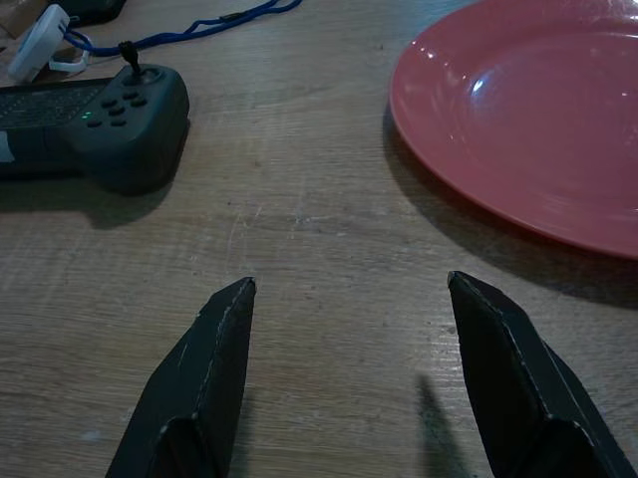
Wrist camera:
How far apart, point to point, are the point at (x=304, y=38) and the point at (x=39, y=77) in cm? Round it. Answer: 22 cm
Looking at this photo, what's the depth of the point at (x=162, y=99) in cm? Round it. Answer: 22 cm
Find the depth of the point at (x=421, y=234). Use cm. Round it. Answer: 18 cm
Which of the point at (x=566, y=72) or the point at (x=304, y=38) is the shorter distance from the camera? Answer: The point at (x=566, y=72)
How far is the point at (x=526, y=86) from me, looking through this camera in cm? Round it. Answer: 23 cm
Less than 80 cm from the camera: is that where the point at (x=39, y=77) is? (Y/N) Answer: Y
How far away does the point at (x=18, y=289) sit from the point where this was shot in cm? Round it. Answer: 19 cm
